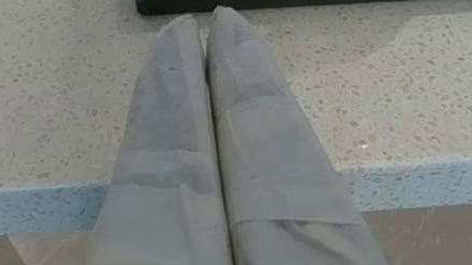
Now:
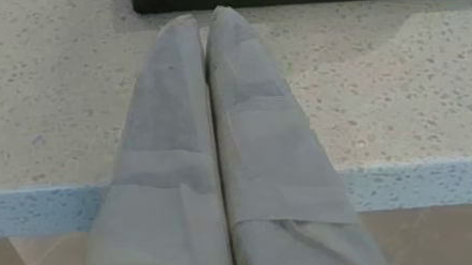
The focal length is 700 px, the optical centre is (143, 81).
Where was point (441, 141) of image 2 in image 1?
[441, 142]
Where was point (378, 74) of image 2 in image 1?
[379, 75]
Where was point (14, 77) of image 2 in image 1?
[19, 77]
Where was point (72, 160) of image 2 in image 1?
[76, 159]
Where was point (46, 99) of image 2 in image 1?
[51, 99]
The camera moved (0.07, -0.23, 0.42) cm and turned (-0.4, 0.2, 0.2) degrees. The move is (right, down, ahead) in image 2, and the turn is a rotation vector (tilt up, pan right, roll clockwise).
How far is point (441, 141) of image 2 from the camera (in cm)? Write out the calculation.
In image 1: (441, 142)
Lens distortion: small
With the camera's turn undone = (441, 142) rotated by (0.4, -0.2, -0.2) degrees = (438, 136)
Shift in y = 136 - 141 = -5 px, too small to triangulate
Depth by eye ~ 32.2 cm
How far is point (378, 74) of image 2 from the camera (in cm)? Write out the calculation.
In image 1: (379, 75)
Lens distortion: small
With the camera's turn undone = (379, 75) rotated by (0.4, -0.2, -0.2) degrees = (376, 69)
Shift in y = 69 - 74 = -5 px, too small to triangulate
Depth by eye ~ 35.2 cm
